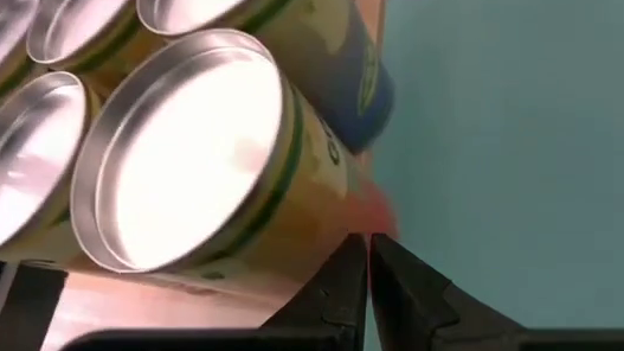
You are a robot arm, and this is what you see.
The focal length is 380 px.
Between the point at column 120, row 120 and the point at column 547, row 306, which is nearer the lens?
The point at column 120, row 120, I think.

Not the pixel distance, the real one: how far is the point at column 264, row 187 from the point at column 580, row 301? No need to be exact.
Roughly 25 cm.

What is the distance between the camera and the point at column 250, row 0? No need to be exact.
I'd estimate 11 cm.

Estimate the distance between the camera and the point at column 264, row 187. No need to be exact.
It's roughly 8 cm from the lens.

What distance separates the point at column 580, row 301 from the camera? No need to be exact.
Maybe 23 cm.

What's the camera's distance to the point at column 259, row 248? No need to be exact.
I'd say 9 cm.

Quick one: depth of the point at column 312, row 307? No need to be exact.
The camera is 6 cm from the point at column 312, row 307.

How far off is the point at column 259, row 248 from the point at column 312, row 307? No need to be exact.
Approximately 3 cm.

